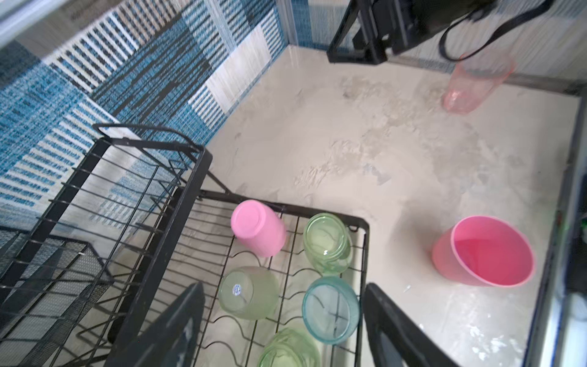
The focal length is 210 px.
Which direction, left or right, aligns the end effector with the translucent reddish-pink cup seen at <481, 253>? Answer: right
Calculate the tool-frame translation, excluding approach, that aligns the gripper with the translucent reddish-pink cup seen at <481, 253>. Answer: 0.301 meters to the right / 0.143 meters down
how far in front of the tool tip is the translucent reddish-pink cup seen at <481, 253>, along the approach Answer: 0.160 meters
